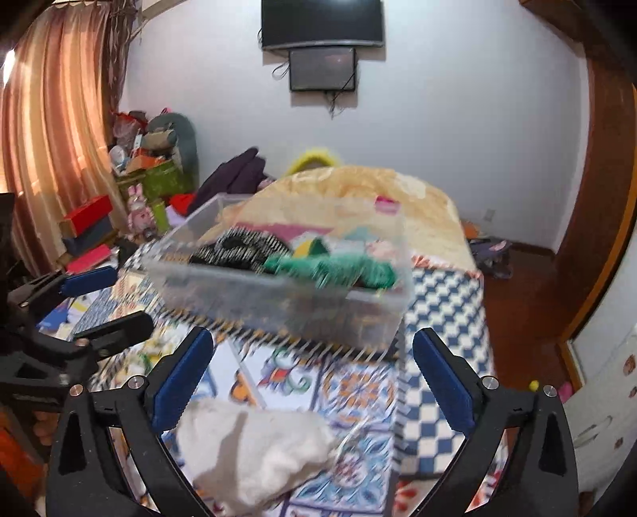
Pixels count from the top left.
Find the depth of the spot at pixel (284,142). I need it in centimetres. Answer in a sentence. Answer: Relative to the camera, the spot at pixel (284,142) sits at a depth of 147.8 cm.
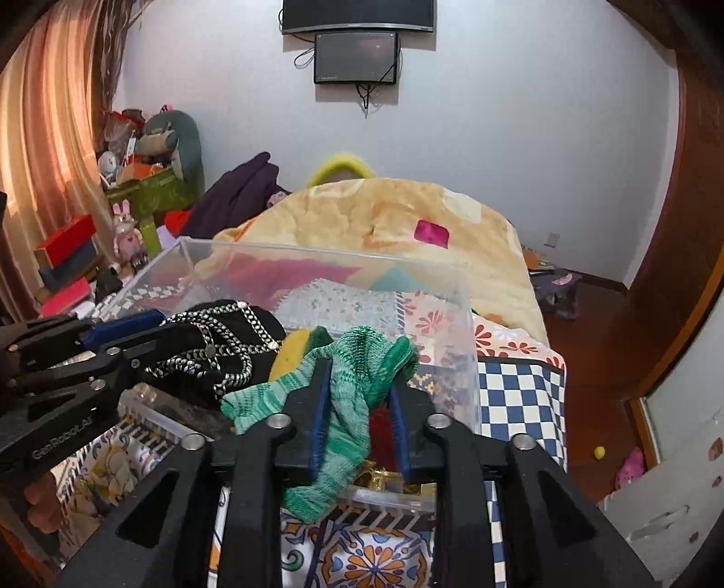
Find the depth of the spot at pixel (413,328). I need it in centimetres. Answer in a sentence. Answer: Relative to the camera, the spot at pixel (413,328) sits at a depth of 23.7 cm.
